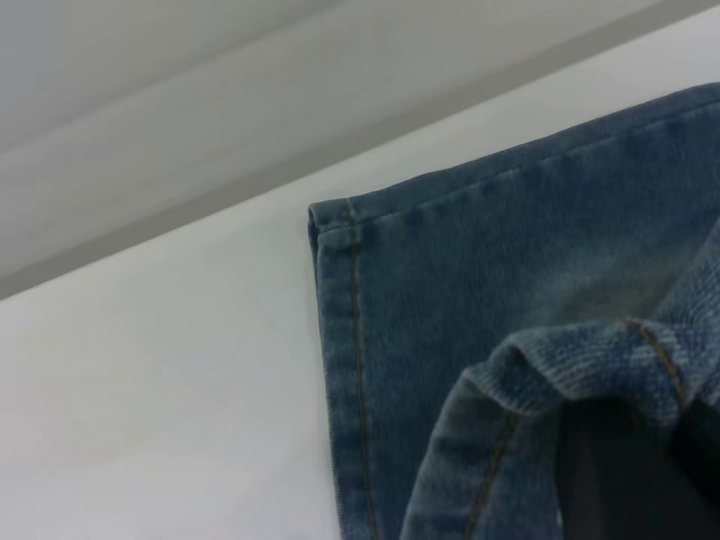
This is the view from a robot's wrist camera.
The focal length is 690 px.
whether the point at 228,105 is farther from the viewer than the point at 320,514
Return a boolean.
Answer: true
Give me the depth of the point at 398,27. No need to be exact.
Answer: 355 millimeters
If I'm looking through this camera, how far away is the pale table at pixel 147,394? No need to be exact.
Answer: 307 millimeters
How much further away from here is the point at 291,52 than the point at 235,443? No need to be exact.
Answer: 53 millimeters
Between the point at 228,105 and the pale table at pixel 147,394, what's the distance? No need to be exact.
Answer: 149 millimeters
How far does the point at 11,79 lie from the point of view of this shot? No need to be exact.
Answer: 320 millimeters
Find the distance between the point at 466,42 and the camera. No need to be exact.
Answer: 358 millimeters
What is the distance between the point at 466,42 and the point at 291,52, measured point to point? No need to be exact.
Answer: 90 millimeters
